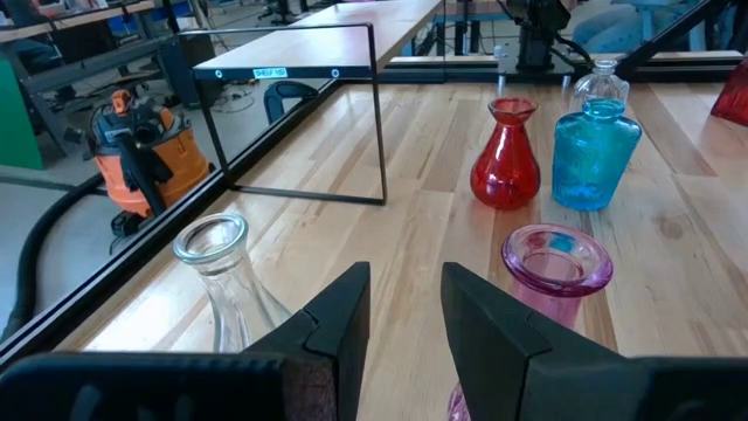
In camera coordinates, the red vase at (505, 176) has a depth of 37 centimetres.
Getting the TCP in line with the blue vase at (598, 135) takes 19 centimetres to the right and 1 centimetre up.
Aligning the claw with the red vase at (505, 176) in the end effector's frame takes 11 centimetres to the right and 4 centimetres down.
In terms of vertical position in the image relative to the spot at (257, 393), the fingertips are further up.
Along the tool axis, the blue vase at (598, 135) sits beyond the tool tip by 24 centimetres.
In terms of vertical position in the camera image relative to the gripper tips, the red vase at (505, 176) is further up.
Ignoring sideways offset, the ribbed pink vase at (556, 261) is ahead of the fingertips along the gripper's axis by 2 centimetres.
